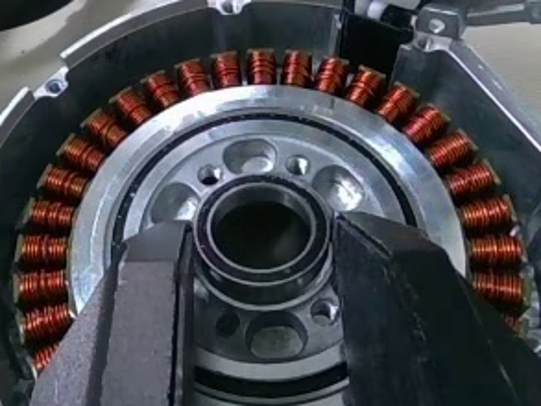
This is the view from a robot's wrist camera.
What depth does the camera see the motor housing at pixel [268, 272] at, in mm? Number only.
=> 101
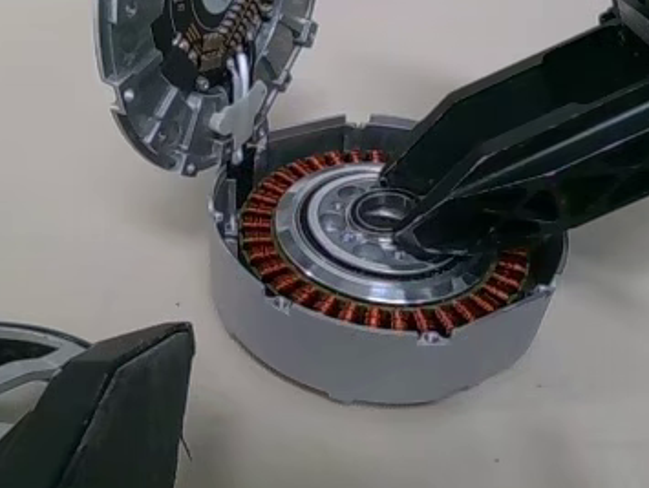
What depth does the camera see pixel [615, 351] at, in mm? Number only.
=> 180
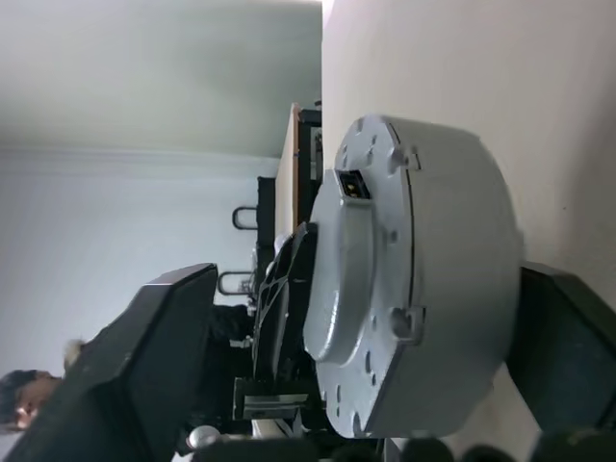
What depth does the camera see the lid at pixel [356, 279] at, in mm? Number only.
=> 92
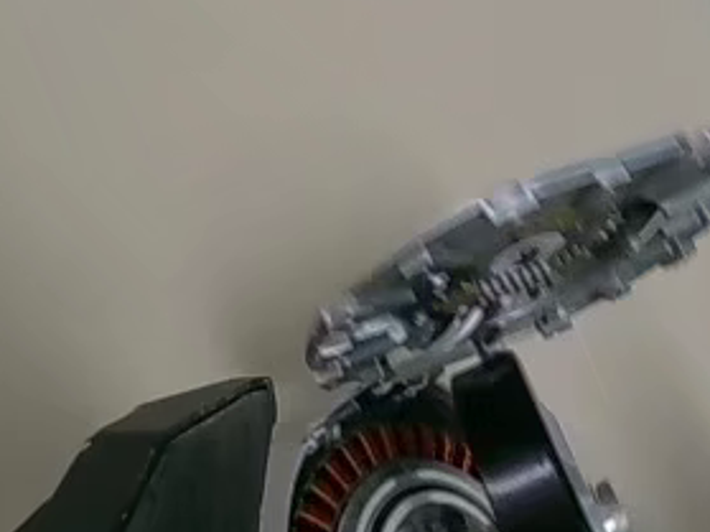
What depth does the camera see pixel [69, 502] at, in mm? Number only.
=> 74
